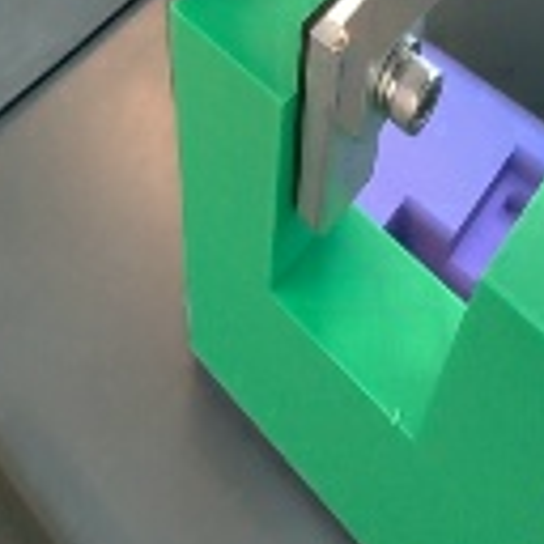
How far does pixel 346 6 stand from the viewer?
0.111 metres

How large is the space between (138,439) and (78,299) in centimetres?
9.1

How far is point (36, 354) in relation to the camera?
0.424 meters

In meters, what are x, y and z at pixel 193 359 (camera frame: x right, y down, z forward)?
(-0.051, 0.042, 0.426)

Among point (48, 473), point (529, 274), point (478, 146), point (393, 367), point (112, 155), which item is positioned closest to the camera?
point (529, 274)

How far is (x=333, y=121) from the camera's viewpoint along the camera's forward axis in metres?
0.118

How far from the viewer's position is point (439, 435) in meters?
0.131

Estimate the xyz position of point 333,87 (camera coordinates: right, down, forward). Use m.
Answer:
(0.010, -0.024, 0.114)

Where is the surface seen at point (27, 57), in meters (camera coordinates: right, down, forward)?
(-0.198, -0.131, 0.524)

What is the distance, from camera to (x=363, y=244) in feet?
0.523

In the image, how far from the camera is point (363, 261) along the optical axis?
0.157 meters

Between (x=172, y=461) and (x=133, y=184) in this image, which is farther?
(x=133, y=184)

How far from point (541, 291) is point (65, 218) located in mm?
418

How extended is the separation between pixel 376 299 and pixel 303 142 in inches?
1.54

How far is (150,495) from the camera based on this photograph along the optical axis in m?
0.385

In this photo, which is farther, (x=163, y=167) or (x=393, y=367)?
(x=163, y=167)

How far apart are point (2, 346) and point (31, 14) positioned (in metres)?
0.219

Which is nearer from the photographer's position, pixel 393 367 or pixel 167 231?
pixel 393 367

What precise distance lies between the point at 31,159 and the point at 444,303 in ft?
1.369

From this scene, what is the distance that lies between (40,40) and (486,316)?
1.643ft

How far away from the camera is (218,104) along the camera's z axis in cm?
13.1

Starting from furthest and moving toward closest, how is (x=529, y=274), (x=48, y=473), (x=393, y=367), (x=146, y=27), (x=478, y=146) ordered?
(x=146, y=27) > (x=478, y=146) > (x=48, y=473) > (x=393, y=367) > (x=529, y=274)

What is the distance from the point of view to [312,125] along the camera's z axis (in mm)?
121
